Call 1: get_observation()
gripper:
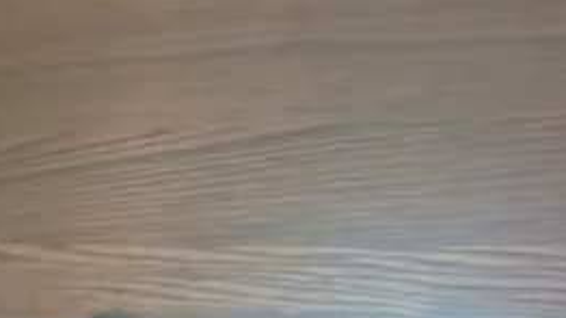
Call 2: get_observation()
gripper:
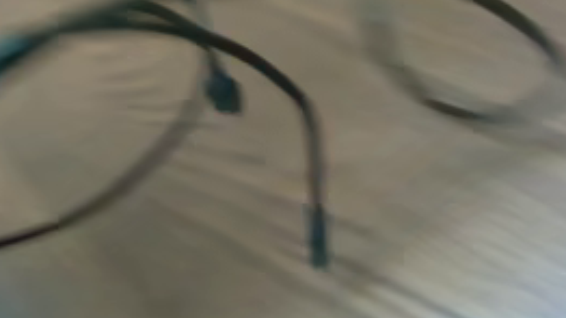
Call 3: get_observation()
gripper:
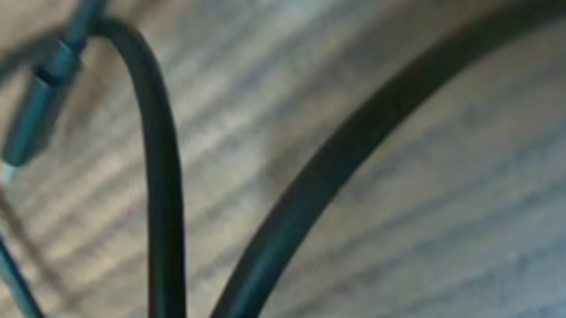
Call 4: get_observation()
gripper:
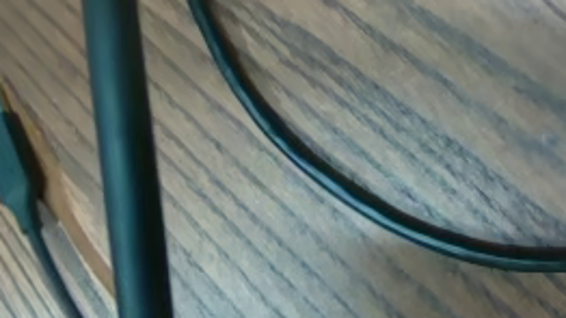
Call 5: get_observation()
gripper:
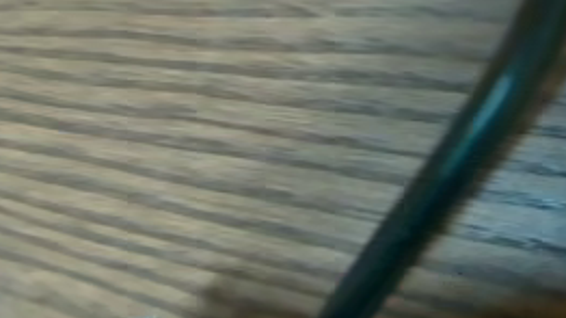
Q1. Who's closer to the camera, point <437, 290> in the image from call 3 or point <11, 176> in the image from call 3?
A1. Of point <11, 176> in the image from call 3 and point <437, 290> in the image from call 3, the one nearer the lens is point <437, 290> in the image from call 3.

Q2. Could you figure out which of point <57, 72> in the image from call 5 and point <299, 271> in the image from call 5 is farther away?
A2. Measured from the camera, the farther of point <57, 72> in the image from call 5 and point <299, 271> in the image from call 5 is point <57, 72> in the image from call 5.

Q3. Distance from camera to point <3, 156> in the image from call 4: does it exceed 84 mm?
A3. Yes

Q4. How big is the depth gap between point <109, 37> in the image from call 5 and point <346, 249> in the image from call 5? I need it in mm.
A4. Point <109, 37> in the image from call 5 sits deeper in the scene than point <346, 249> in the image from call 5, by 20 mm.

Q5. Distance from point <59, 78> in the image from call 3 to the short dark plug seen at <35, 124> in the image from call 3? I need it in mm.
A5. A string stretched from the short dark plug seen at <35, 124> in the image from call 3 to point <59, 78> in the image from call 3 would measure 13 mm.

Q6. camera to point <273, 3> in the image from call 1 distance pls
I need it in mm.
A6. The depth of point <273, 3> in the image from call 1 is 731 mm.

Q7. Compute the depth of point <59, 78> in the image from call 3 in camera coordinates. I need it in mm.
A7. The camera depth at point <59, 78> in the image from call 3 is 144 mm.

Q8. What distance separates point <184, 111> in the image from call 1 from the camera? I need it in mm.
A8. The camera sees point <184, 111> in the image from call 1 at a depth of 672 mm.

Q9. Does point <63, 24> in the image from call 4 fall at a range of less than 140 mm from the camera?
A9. No

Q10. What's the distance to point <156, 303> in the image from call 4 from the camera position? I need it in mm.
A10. From where the picture was taken, point <156, 303> in the image from call 4 is about 67 mm away.

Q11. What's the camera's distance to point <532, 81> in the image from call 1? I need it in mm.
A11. The camera depth at point <532, 81> in the image from call 1 is 638 mm.

